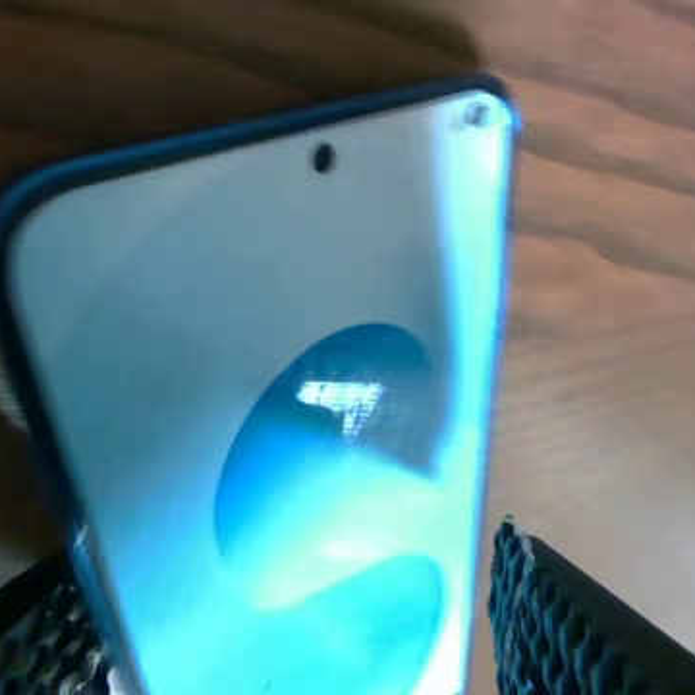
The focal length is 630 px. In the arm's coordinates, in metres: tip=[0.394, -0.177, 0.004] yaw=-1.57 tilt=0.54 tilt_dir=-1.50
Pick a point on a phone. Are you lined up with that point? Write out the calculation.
Phone: pixel (242, 273)
Where the gripper would land: (295, 559)
Gap right in the picture ≈ -0.007 m
Gap up in the picture ≈ 0.047 m
Picture right, in the arm's axes = (cos(yaw), sin(yaw)) = (cos(-1.57), sin(-1.57)) = (0.001, -1.000)
Picture up, in the arm's axes = (-sin(yaw), cos(yaw)) = (1.000, 0.001)
Move = gap right × picture right + gap up × picture up = -0.007 × (0.001, -1.000) + 0.047 × (1.000, 0.001) = (0.047, 0.007) m
New position = tip + move = (0.394, -0.177) + (0.047, 0.007) = (0.441, -0.170) m
Length of the move = √(0.047² + 0.007²) = 0.048 m
Lined up (within 0.02 m)? 0.048 ≥ 0.02, so no
